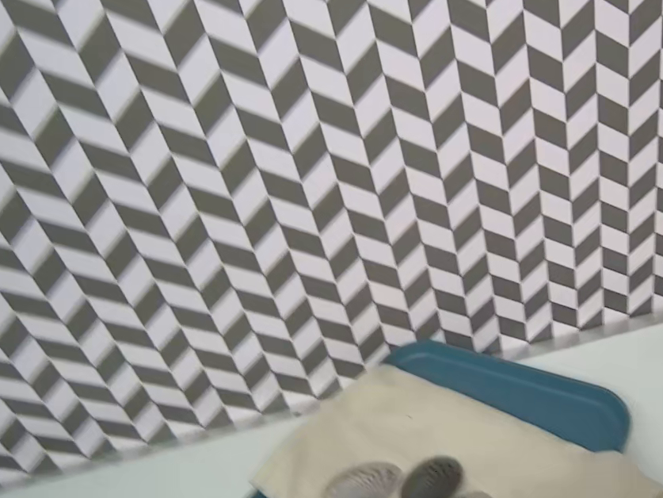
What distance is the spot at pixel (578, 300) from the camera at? 460 mm.
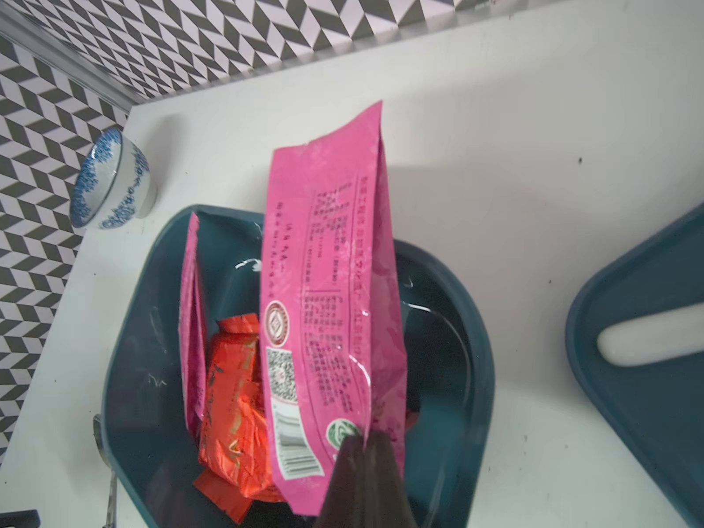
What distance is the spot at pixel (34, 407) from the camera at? 411 mm.
